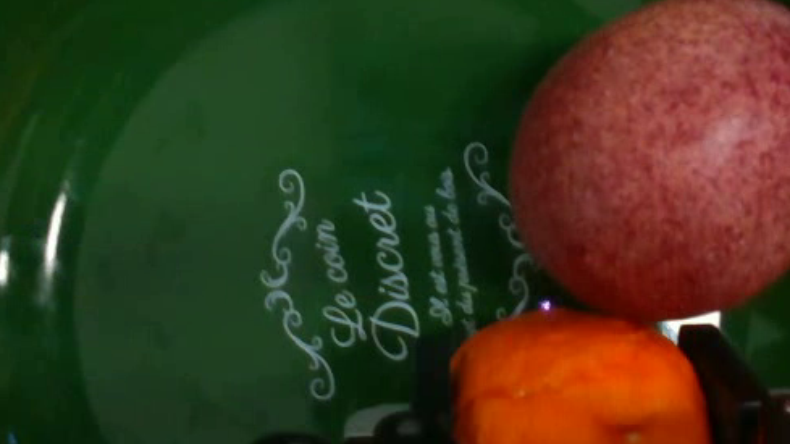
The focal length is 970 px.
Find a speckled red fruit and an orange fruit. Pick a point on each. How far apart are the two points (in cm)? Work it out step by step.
Speckled red fruit: at (679, 168), depth ≈ 16.2 cm
Orange fruit: at (579, 402), depth ≈ 16.4 cm
Offset in the image plane ≈ 4.2 cm
Depth offset = 16.4 - 16.2 = 0.2 cm
Straight-line distance = √(offset in the image plane² + depth offset²) = √(4.2² + 0.2²) = 4.2 cm
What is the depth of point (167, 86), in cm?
23.2
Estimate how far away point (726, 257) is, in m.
0.166
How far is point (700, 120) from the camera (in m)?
0.161
